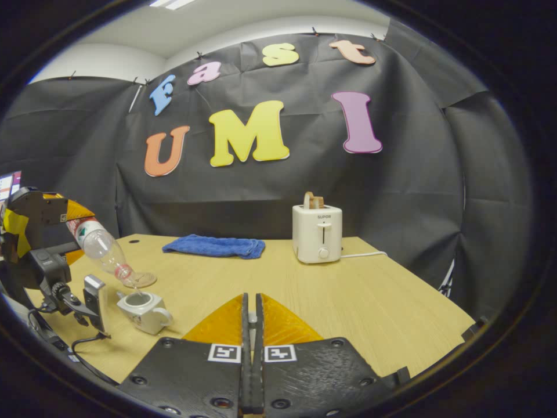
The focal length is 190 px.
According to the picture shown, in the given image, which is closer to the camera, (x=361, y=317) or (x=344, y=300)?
(x=361, y=317)

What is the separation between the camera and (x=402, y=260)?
0.620m

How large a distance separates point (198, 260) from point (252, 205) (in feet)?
1.083

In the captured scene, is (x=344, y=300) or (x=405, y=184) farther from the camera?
(x=405, y=184)

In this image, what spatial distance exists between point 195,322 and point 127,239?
0.816m

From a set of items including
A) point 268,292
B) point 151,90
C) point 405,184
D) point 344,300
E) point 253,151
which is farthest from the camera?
point 151,90

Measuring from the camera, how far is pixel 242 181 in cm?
74.7

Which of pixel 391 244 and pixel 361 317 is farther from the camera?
pixel 391 244

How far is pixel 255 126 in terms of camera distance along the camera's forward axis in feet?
2.371

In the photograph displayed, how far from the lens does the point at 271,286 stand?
1.220ft

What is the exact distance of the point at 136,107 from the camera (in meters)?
0.864

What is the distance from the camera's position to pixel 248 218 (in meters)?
0.748

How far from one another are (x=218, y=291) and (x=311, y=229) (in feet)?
0.942

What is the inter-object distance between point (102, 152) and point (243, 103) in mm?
975

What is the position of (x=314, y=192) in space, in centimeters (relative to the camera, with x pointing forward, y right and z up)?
(68.9, 13.8, 7.1)

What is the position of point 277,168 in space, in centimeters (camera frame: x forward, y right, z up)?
(71.4, -0.3, 17.9)

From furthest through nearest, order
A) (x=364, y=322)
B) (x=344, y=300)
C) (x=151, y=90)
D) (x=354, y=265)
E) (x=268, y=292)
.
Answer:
(x=151, y=90) > (x=354, y=265) > (x=268, y=292) > (x=344, y=300) > (x=364, y=322)

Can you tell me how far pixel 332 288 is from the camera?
345mm

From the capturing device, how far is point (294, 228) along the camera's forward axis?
2.051 feet

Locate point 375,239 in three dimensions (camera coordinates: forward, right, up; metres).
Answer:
(0.660, 0.392, -0.133)

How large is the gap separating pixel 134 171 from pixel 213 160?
0.556 meters

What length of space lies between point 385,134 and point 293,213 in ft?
1.660

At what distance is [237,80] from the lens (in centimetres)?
73.4
